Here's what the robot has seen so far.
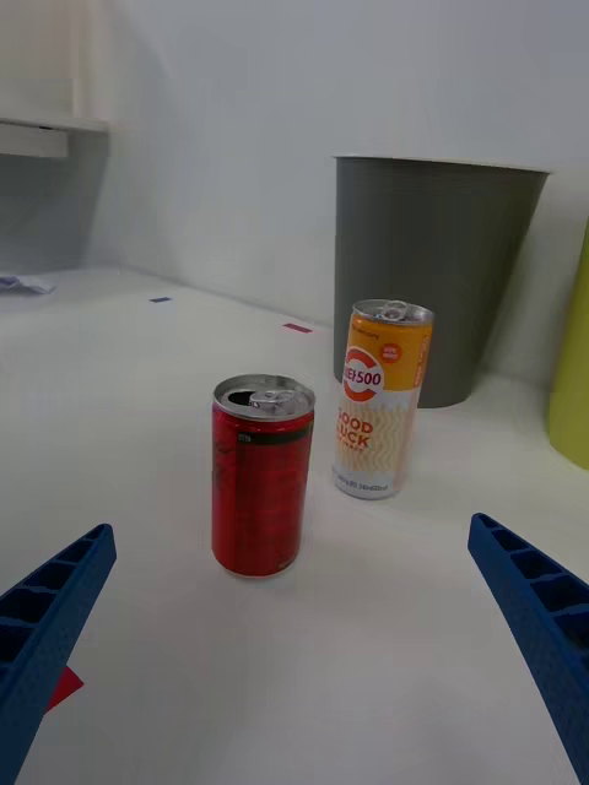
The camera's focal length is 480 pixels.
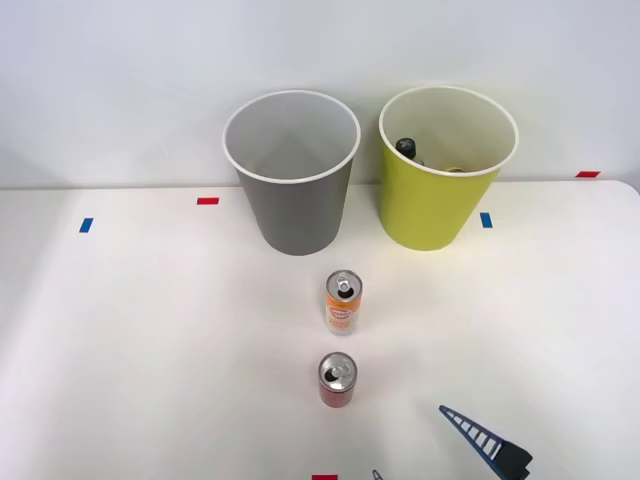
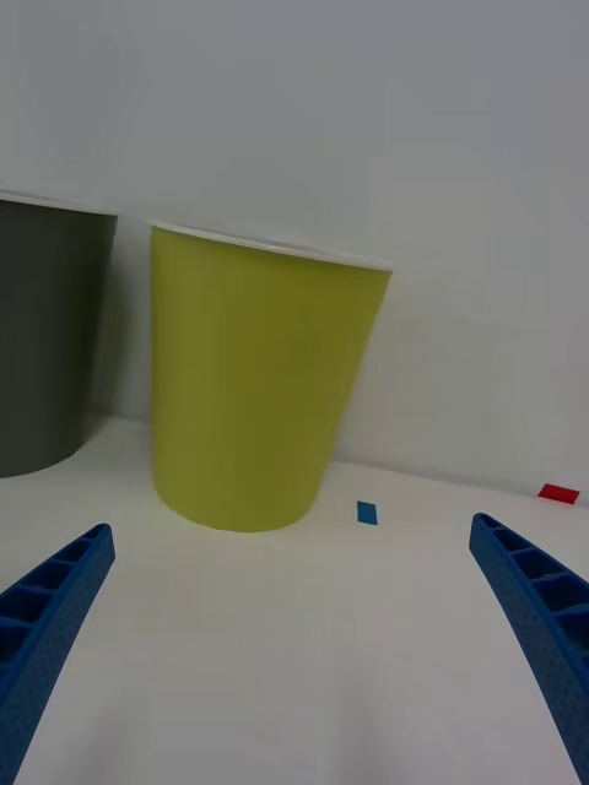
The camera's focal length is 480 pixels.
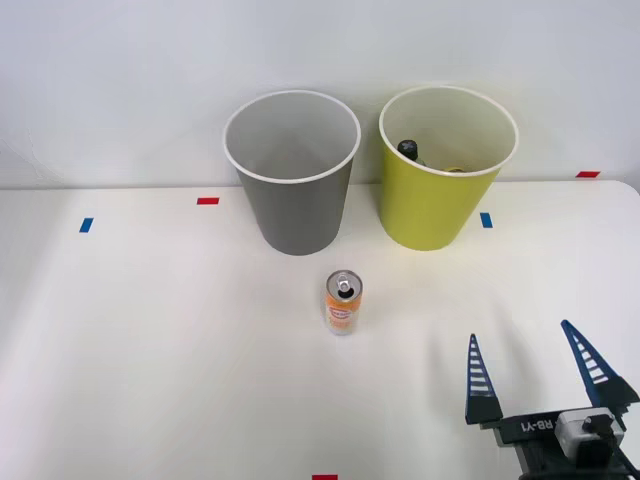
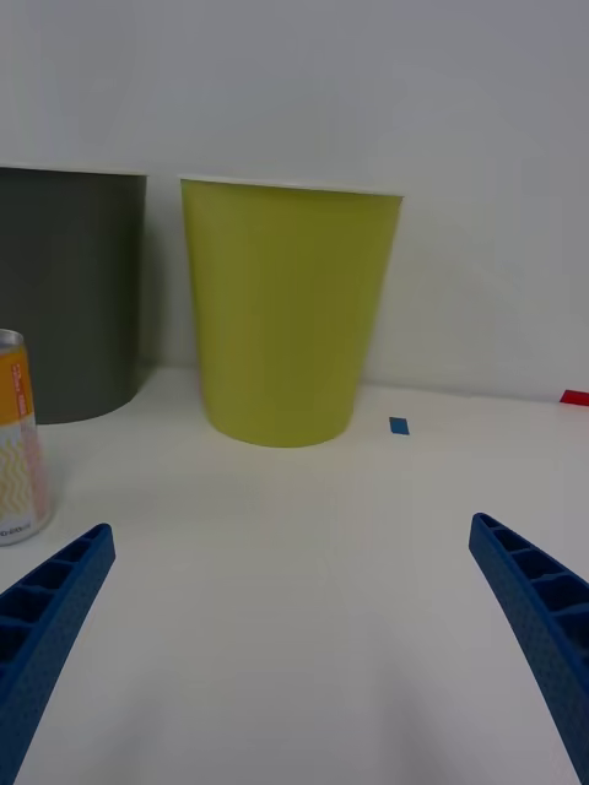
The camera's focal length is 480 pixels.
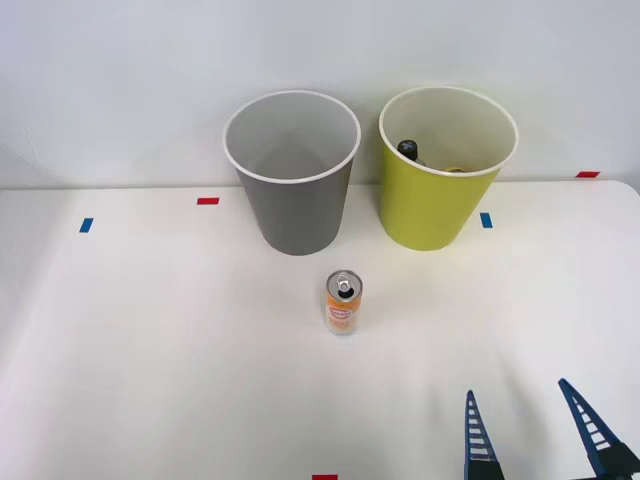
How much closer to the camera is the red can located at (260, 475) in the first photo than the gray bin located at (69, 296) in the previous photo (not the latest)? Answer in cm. 18.1 centimetres
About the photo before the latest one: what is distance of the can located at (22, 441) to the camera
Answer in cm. about 29.4 centimetres
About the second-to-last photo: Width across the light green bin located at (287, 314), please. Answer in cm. about 16.9 centimetres
